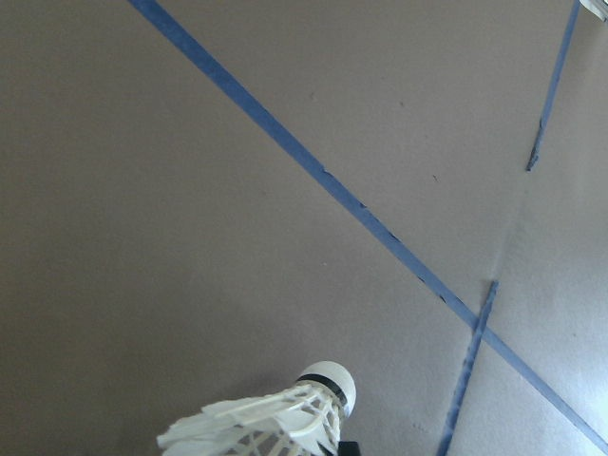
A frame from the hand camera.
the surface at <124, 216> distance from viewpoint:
18 cm.
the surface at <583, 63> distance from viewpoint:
48 cm.
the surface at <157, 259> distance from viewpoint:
19 cm.
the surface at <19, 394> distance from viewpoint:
15 cm.
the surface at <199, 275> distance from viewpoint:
20 cm.
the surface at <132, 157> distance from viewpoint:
18 cm.
